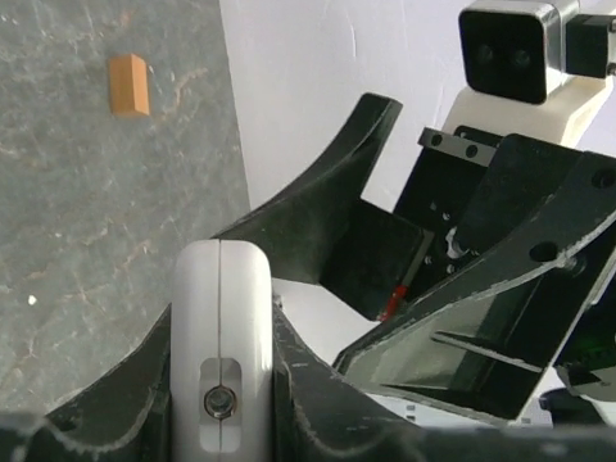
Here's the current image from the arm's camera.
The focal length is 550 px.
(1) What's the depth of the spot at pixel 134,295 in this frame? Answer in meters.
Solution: Depth: 0.479 m.
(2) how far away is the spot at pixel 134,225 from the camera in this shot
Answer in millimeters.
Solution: The depth is 489 mm.
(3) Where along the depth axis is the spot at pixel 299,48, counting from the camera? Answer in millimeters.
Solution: 799 mm from the camera.
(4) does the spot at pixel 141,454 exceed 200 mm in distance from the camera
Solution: nope
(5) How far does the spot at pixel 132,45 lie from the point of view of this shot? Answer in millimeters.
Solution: It's roughly 518 mm from the lens.
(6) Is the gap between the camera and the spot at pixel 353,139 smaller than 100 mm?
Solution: nope
